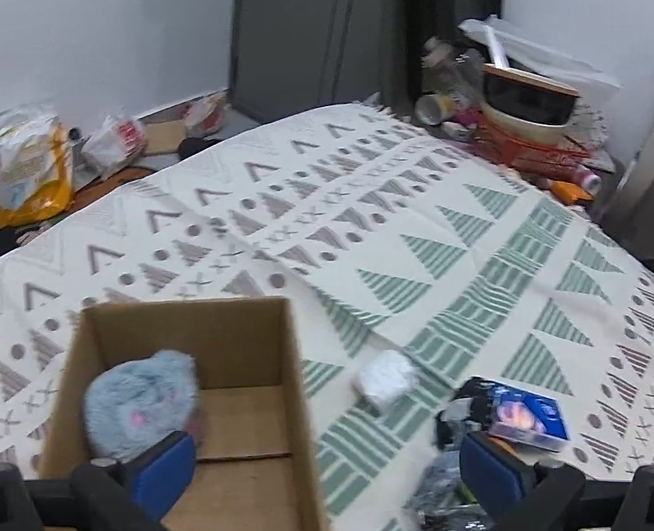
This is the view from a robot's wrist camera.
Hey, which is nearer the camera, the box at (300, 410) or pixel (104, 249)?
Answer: the box at (300, 410)
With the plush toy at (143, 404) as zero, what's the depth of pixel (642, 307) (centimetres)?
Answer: 23.2 cm
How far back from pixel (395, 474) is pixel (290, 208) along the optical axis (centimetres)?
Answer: 23.7 cm
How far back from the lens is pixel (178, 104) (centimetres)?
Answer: 158.6 cm
